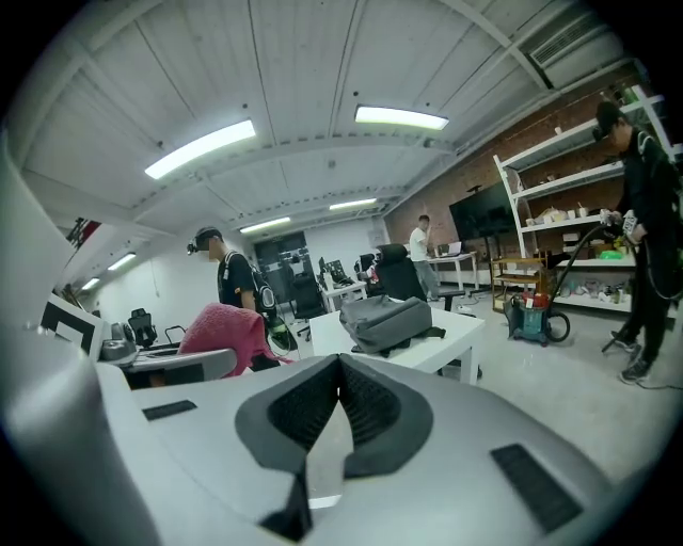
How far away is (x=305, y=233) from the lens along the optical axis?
508.1 cm

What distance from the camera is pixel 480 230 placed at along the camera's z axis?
211.6 centimetres

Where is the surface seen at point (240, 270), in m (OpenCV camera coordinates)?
(-0.693, -0.049, 1.017)

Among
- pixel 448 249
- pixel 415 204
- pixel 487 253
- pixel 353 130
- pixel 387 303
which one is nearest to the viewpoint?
pixel 387 303

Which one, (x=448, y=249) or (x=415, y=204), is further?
(x=415, y=204)

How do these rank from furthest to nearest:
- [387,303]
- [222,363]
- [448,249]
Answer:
[448,249] > [387,303] > [222,363]

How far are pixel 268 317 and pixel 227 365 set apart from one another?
1233 millimetres

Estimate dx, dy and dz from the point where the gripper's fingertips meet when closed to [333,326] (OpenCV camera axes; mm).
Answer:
(-31, 219, 756)

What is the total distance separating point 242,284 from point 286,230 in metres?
4.282

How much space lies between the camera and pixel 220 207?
8.919 feet

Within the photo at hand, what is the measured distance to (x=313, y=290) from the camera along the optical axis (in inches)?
124.84

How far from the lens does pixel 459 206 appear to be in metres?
2.367

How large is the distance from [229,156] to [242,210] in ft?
5.894

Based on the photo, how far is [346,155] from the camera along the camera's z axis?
2.358 meters

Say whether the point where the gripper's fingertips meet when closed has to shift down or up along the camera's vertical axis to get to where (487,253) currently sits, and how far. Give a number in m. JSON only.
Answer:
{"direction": "up", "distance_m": 0.461}

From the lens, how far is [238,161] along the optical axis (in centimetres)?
165.6

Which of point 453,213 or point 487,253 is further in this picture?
point 453,213

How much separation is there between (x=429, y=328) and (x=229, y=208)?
3965 mm

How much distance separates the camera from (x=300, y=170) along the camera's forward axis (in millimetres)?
2483

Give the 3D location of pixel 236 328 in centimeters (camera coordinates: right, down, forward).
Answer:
(-11.2, 5.6, 15.2)

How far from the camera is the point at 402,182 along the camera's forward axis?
3.913 meters

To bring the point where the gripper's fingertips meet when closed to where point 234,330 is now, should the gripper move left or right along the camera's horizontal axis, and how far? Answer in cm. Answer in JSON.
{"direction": "left", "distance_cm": 10.7}

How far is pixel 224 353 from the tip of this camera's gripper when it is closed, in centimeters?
11.5

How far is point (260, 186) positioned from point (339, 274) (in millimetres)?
2229

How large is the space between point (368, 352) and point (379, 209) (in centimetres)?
559.7

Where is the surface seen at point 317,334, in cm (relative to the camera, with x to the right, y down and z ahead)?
(-11.9, 29.6, 80.7)

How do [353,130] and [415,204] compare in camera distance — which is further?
[415,204]
